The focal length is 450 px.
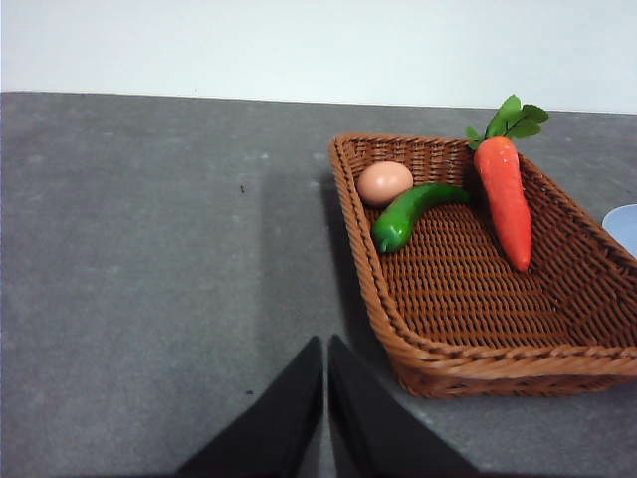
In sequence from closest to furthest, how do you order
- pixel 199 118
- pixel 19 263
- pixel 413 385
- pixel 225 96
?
pixel 413 385, pixel 19 263, pixel 199 118, pixel 225 96

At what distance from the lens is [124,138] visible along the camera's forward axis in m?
0.563

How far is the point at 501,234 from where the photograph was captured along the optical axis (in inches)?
15.60

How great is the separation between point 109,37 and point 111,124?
0.466 feet

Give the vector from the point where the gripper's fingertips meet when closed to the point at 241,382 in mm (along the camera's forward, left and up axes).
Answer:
(159, 54, -60)

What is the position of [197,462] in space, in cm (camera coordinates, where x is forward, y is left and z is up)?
(6.9, 2.0, -3.4)

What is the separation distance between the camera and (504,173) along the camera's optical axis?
0.418 metres

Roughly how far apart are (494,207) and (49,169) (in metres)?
0.453

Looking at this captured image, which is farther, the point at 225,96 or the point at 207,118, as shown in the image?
the point at 225,96

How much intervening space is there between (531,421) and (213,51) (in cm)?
62.3

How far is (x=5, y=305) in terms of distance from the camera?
319mm

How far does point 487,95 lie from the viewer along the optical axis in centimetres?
77.2

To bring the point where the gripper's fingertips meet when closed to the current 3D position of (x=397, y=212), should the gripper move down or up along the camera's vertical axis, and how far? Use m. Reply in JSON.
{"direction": "up", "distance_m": 0.053}

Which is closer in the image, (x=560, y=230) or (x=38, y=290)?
(x=38, y=290)

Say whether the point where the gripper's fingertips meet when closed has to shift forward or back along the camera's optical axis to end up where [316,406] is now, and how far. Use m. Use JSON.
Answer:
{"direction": "back", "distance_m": 0.021}

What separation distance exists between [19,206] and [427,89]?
601mm

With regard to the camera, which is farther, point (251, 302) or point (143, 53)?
point (143, 53)

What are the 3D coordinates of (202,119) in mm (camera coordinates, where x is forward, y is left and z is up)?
(640, 174, 169)

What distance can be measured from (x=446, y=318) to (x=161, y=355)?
7.83 inches

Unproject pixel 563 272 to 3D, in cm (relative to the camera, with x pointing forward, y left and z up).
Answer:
(35.7, -18.7, -2.6)

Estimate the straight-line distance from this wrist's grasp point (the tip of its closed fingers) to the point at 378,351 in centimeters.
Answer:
19.7

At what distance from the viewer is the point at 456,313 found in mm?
336

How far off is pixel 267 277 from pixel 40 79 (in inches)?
21.13

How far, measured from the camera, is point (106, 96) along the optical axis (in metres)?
0.686

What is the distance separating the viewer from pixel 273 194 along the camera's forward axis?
479mm

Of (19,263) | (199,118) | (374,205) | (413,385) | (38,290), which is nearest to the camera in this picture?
(413,385)

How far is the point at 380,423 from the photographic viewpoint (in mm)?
78
